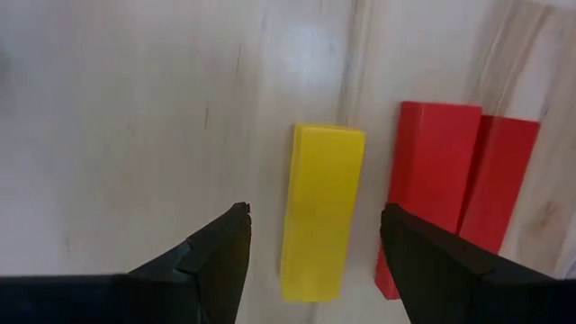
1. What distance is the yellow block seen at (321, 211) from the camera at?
11.5 cm
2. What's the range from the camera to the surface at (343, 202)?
11.5 cm
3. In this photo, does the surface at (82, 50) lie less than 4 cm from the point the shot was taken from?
nope
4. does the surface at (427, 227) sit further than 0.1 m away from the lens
nope
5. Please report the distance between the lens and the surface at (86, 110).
10.8 cm
